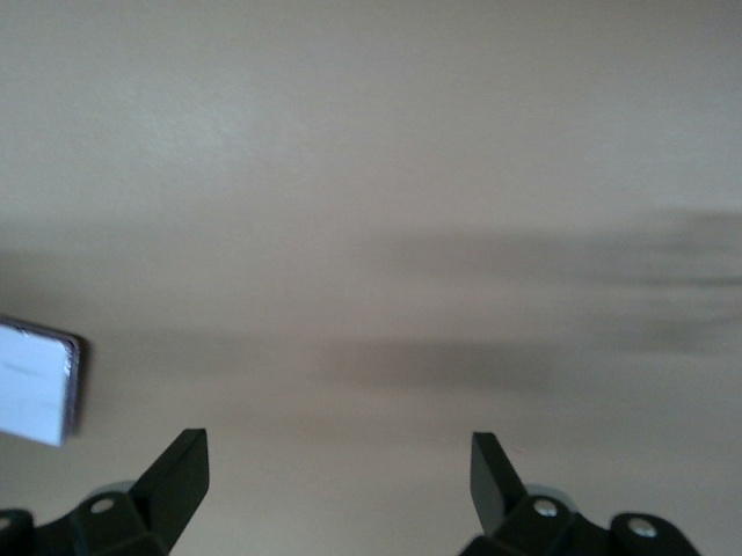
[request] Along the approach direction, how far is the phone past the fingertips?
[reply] Roughly 16.2 centimeters ahead of the tips.
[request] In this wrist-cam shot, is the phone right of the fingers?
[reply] nope
